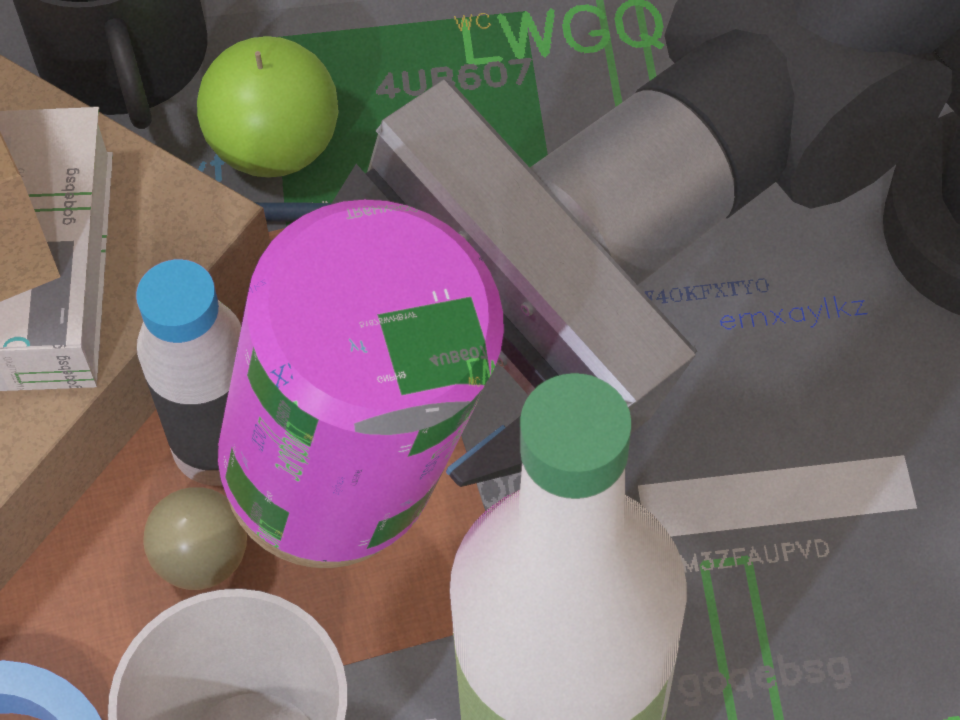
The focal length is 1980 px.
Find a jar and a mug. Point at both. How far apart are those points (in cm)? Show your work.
Jar: pixel (354, 379), depth ~ 60.4 cm
Mug: pixel (116, 50), depth ~ 89.3 cm
Offset across the image ~ 19.2 cm
Depth offset = 89.3 - 60.4 = 28.9 cm
Total distance = sqrt(offset across the image**2 + depth offset**2) = sqrt(19.2**2 + 28.9**2) = 34.7 cm
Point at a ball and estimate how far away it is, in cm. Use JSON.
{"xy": [194, 538], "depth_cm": 80.6}
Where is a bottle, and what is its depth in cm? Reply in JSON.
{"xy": [187, 361], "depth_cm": 77.6}
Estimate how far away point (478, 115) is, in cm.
70.6
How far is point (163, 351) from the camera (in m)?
0.775
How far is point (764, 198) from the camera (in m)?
0.931
